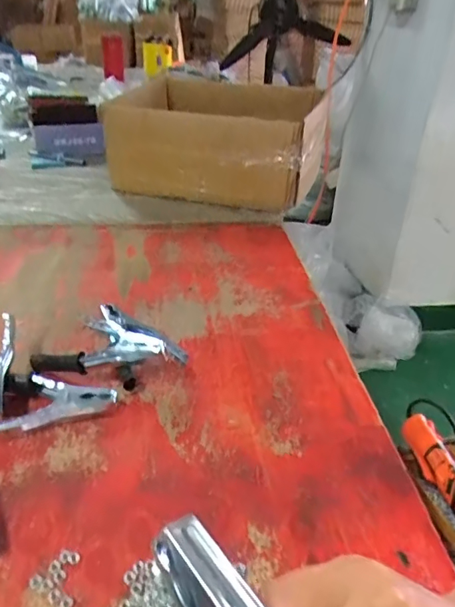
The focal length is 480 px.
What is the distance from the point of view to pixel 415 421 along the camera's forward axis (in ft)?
2.610

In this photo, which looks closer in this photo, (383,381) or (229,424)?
(229,424)

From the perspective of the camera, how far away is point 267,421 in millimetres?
474

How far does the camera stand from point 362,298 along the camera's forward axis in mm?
1923

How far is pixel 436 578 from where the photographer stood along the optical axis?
1.192 ft

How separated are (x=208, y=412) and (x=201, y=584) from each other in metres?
0.286

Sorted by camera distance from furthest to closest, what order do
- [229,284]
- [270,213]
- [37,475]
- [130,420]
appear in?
1. [270,213]
2. [229,284]
3. [130,420]
4. [37,475]

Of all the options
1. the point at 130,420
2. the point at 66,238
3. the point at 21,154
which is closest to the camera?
the point at 130,420

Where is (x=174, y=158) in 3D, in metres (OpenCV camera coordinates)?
(-0.104, -0.284, 0.951)

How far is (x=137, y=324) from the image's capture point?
0.581m

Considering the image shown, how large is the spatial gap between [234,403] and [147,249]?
371 mm

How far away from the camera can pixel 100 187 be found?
3.287 ft

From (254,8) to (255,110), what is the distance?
3.931 feet

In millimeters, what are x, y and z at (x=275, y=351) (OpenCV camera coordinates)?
(57, 57, 579)

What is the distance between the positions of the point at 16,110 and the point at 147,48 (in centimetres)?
89.3

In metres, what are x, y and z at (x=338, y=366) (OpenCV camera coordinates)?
(0.127, 0.072, 0.557)

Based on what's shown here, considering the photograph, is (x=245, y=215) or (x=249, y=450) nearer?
(x=249, y=450)

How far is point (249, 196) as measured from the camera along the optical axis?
0.939 m

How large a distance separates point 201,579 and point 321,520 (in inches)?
9.01

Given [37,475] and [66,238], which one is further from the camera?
[66,238]

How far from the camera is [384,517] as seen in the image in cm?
40.7

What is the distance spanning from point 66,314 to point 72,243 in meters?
0.208

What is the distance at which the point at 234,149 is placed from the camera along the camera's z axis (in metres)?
0.926
